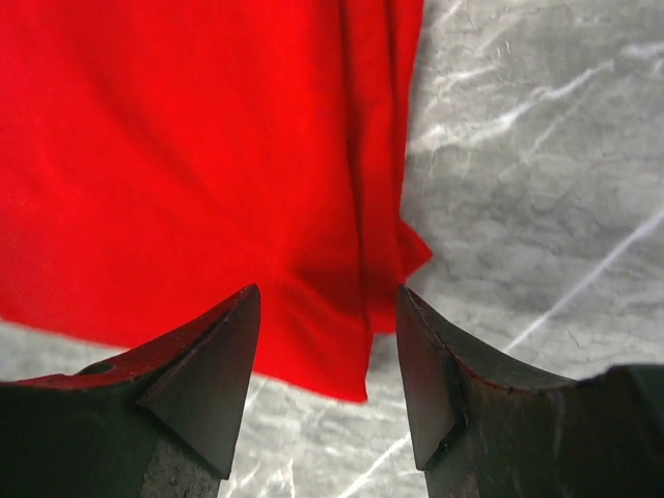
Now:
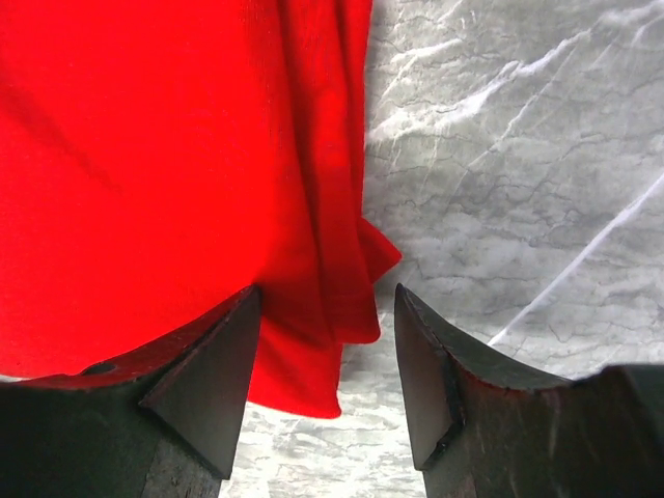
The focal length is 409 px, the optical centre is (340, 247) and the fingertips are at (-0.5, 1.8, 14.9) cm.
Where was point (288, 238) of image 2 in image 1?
[334, 235]
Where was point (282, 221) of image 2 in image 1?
[329, 219]
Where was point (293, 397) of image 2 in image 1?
[324, 384]
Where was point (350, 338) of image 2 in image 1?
[382, 329]
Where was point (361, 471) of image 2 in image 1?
[382, 463]
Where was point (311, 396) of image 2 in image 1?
[342, 384]
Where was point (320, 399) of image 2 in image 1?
[349, 387]
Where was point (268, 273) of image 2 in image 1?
[313, 266]
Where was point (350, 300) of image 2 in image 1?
[384, 294]
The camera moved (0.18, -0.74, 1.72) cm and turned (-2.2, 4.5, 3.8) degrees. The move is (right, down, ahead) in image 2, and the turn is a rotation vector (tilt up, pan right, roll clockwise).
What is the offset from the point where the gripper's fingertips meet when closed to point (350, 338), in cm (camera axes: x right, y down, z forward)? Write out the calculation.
In image 1: (382, 329)
Lens distortion: small
Corrected for the turn = (382, 329) rotated by (2.2, -4.5, -3.8) degrees = (354, 311)
Disparity in y = 311 - 338 = -27 px
Pixels from centre = 311 - 247 = 64 px
Depth = (focal length * move down - pixels from centre * move ahead) / disparity = (409 * (-0.74) - 64 * 1.72) / (-27) = (-302.66 - 110.08) / (-27) = -412.74 / (-27) = 15.3 cm
Right of the camera = (x - centre x) * depth / focal length = (350 - 340) * 15.3 / 409 = 0.4 cm
Down from the camera = (y - centre y) * depth / focal length = (338 - 247) * 15.3 / 409 = 3.4 cm
Offset = (right, down, depth) - fingertips = (0.4, 3.4, 15.3) - (-0.5, 1.8, 14.9) = (0.9, 1.6, 0.4) cm
Between the fingers? maybe
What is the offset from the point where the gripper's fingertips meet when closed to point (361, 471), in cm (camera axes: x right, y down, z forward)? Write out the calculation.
In image 1: (382, 463)
Lens distortion: small
Corrected for the turn = (382, 463) rotated by (2.2, -4.5, -3.8) degrees = (363, 440)
Disparity in y = 440 - 471 = -31 px
Pixels from centre = 440 - 247 = 193 px
Depth = (focal length * move down - pixels from centre * move ahead) / disparity = (409 * (-0.74) - 193 * 1.72) / (-31) = (-302.66 - 331.96) / (-31) = -634.62 / (-31) = 20.5 cm
Right of the camera: about 1.1 cm
Down from the camera: about 11.4 cm
Offset = (right, down, depth) - fingertips = (1.1, 11.4, 20.5) - (-0.5, 1.8, 14.9) = (1.6, 9.6, 5.6) cm
Between the fingers? no
